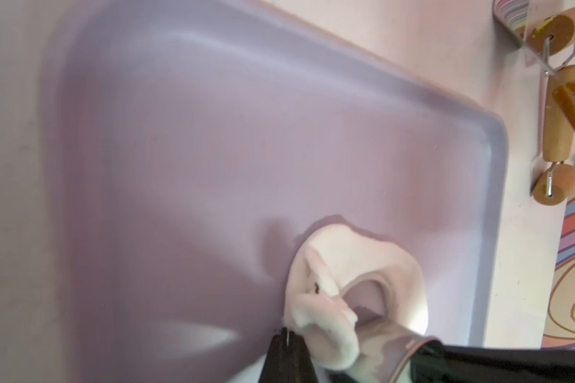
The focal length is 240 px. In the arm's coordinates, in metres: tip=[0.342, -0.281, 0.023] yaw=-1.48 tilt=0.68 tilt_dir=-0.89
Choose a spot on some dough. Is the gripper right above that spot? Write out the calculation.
Dough: pixel (315, 299)
Going straight down, the gripper lands at: (273, 337)
Error right in the image ≈ 0.015 m
Error up in the image ≈ 0.017 m
Image right, in the arm's axes = (cos(yaw), sin(yaw)) = (cos(-1.48), sin(-1.48)) = (0.091, -0.996)
Image up, in the arm's axes = (-sin(yaw), cos(yaw)) = (0.996, 0.091)
Move = error right × image right + error up × image up = 0.015 × (0.091, -0.996) + 0.017 × (0.996, 0.091) = (0.018, -0.013) m
New position = tip + move = (0.342, -0.281) + (0.018, -0.013) = (0.360, -0.294) m
Distance to move = √(0.018² + (-0.013)²) = 0.022 m
Lined up (within 0.02 m)? 0.022 ≥ 0.02, so no
